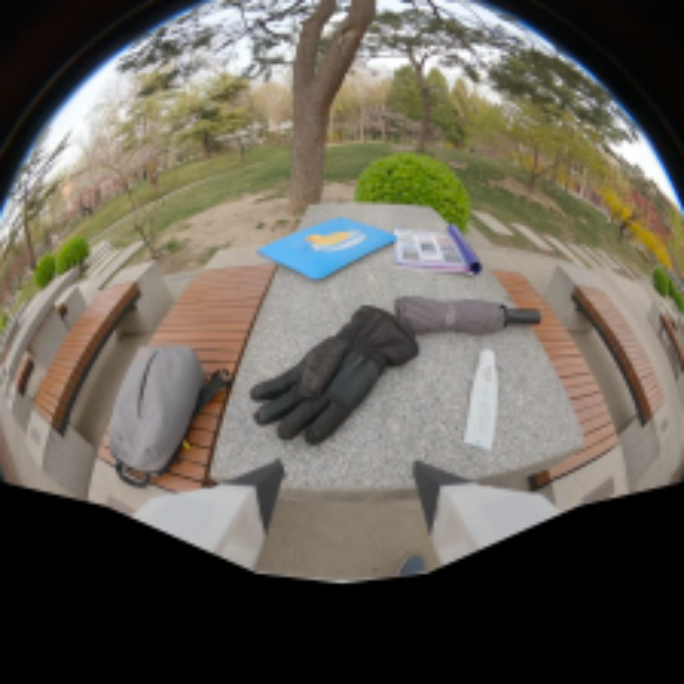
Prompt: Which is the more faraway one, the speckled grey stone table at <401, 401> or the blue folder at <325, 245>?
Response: the blue folder

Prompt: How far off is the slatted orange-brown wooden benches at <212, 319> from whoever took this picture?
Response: 106.5 cm

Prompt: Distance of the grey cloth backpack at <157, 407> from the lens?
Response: 59.5 cm

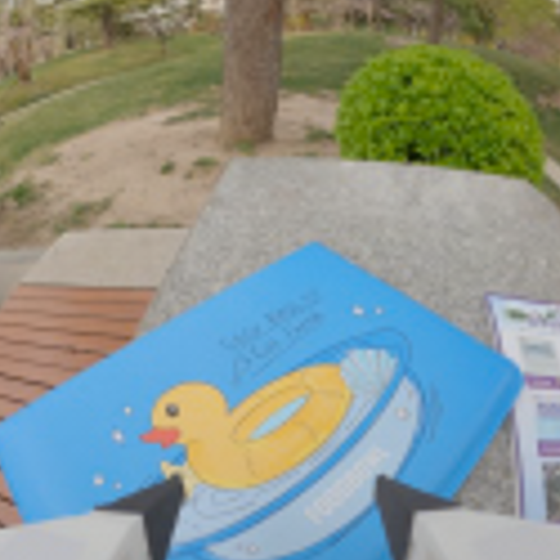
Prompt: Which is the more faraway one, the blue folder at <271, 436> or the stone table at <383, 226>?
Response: the stone table

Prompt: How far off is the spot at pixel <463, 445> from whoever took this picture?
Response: 21.4 cm

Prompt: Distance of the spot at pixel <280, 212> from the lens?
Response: 51.7 cm

